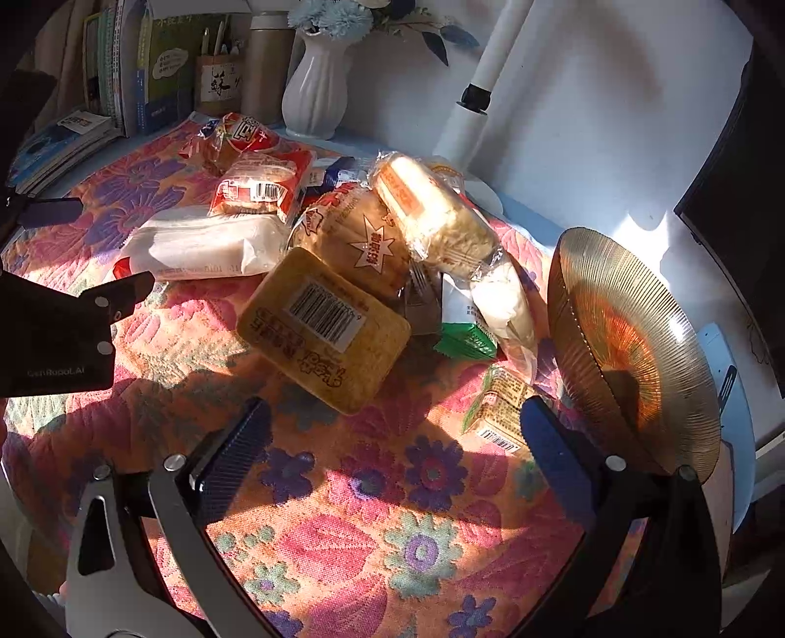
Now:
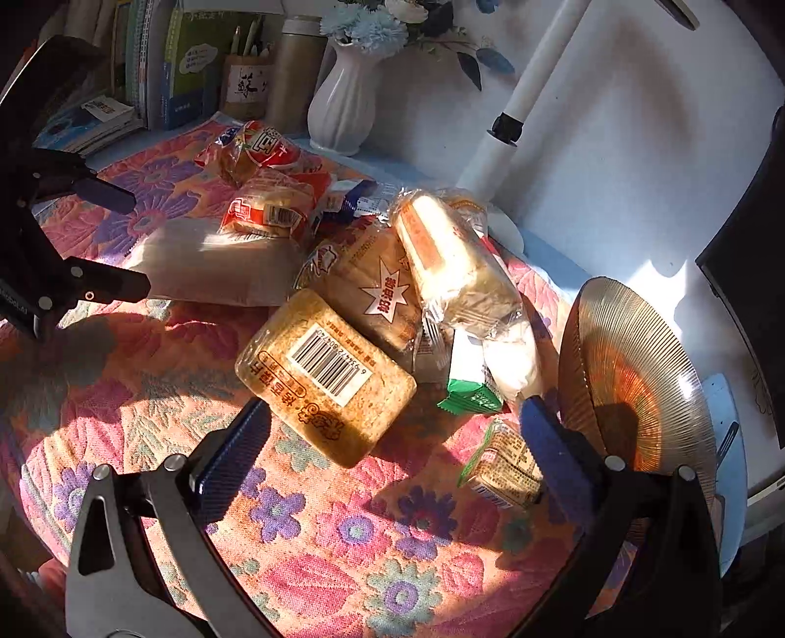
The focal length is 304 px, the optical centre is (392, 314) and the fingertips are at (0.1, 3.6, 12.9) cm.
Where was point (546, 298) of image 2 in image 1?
[529, 254]
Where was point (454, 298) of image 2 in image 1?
[435, 236]
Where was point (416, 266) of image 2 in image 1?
[398, 216]
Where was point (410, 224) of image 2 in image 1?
[389, 181]
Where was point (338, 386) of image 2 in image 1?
[336, 333]
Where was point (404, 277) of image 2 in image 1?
[388, 232]
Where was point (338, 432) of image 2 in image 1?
[340, 378]
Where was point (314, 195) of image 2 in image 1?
[297, 170]
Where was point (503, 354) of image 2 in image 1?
[489, 292]
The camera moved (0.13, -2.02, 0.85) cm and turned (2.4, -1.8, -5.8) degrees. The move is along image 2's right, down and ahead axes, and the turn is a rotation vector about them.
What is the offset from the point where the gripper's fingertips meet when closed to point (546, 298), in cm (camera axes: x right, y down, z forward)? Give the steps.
In image 1: (529, 254)
Lens distortion: too large to triangulate
Depth by eye ≈ 29.4 cm
Right of the camera ≈ 16.4 cm
Down from the camera ≈ -1.7 cm
From the fingertips = (right, down, depth) − fingertips = (16.4, -1.7, 29.4) − (0.1, 3.6, 12.9) = (16.3, -5.3, 16.5) cm
Would the fingertips close on that exact spot? no
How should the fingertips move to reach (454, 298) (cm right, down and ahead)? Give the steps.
In image 1: (435, 236)
Lens distortion: small
Without the rotation = (435, 236) rotated by (-2.4, 1.8, 5.8) degrees = (451, 254)
Disparity in y = 254 − 298 = -44 px
Pixels from centre = 254 − 314 = -60 px
Depth = (focal length × move down − pixels from centre × move ahead) / disparity = (304 × (-2.02) − (-60) × 0.85) / (-44) = (-614.08 − (-51)) / (-44) = -563.08 / (-44) = 12.8 cm
Right of the camera = (x − centre x) × depth / focal length = (454 − 392) × 12.8 / 304 = 2.6 cm
Down from the camera = (y − centre y) × depth / focal length = (298 − 314) × 12.8 / 304 = -0.7 cm
From the fingertips = (right, down, depth) − fingertips = (2.6, -0.7, 12.8) − (0.1, 3.6, 12.9) = (2.5, -4.3, -0.1) cm
Would the fingertips close on that exact spot? no
